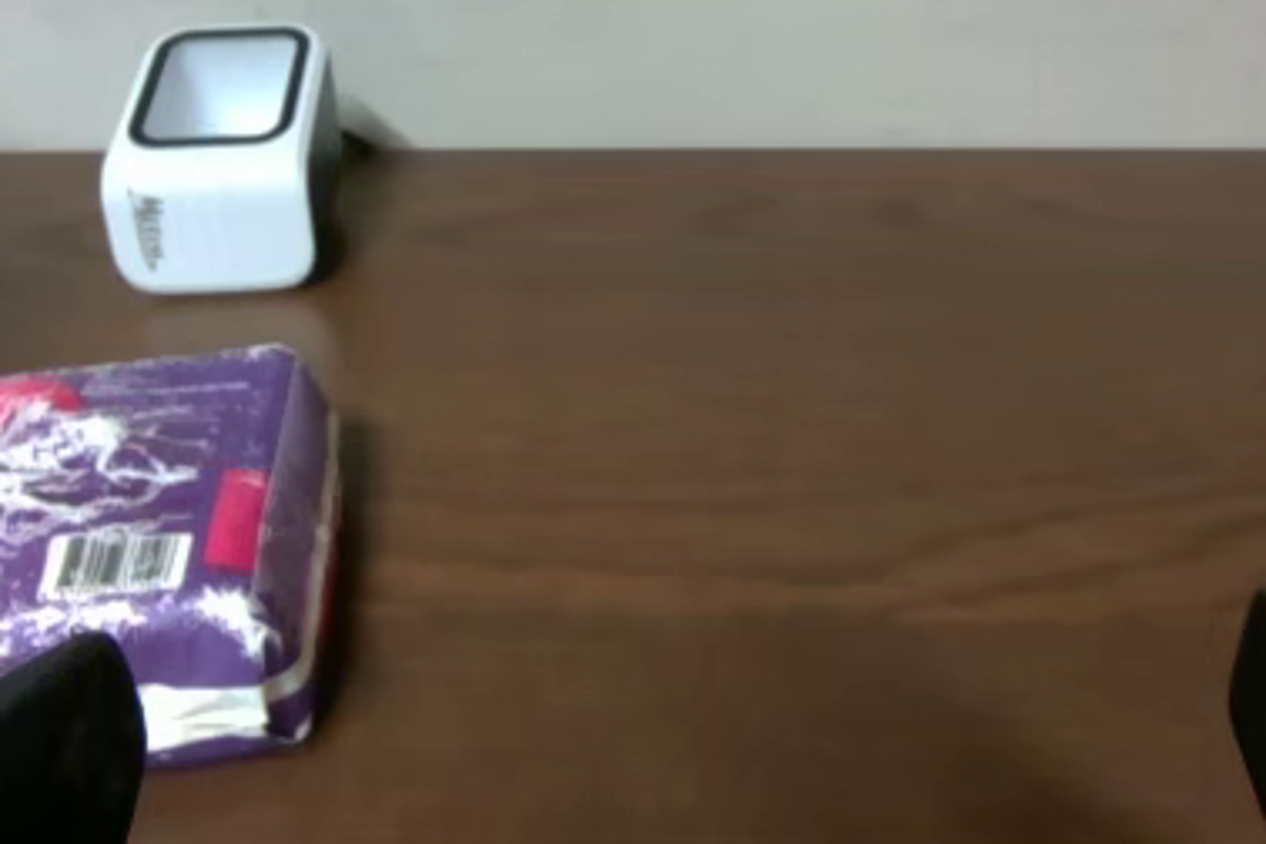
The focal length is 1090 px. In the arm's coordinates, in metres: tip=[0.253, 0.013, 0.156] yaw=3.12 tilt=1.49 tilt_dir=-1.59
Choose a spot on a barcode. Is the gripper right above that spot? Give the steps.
Barcode: at (108, 560)
Going straight down, the gripper lands: below the picture
Error right in the picture ~ -0.134 m
Error up in the picture ~ 0.128 m
Picture right, in the arm's axes = (cos(yaw), sin(yaw)) = (cos(3.12), sin(3.12)) = (-1.000, 0.022)
Picture up, in the arm's axes = (-sin(yaw), cos(yaw)) = (-0.022, -1.000)
Move = error right * picture right + error up * picture up = -0.134 * (-1.000, 0.022) + 0.128 * (-0.022, -1.000) = (0.131, -0.131) m
Goal = tip + move = (0.253, 0.013) + (0.131, -0.131) = (0.384, -0.118) m
Distance to move = sqrt(0.131**2 + (-0.131)**2) = 0.185 m
Lined up (within 0.02 m)? 0.185 >= 0.02, so no
